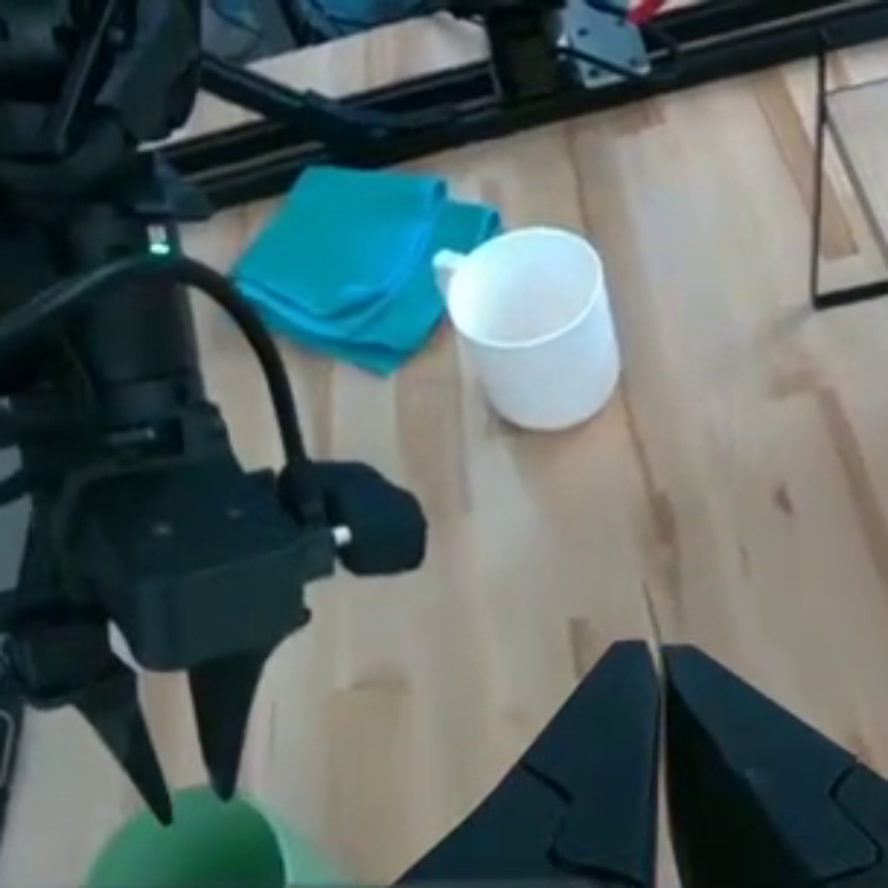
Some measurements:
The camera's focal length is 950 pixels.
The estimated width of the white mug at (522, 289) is 3.2 inches.
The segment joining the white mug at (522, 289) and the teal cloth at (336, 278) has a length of 6.9 inches.
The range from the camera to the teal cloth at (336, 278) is 25.5 inches.
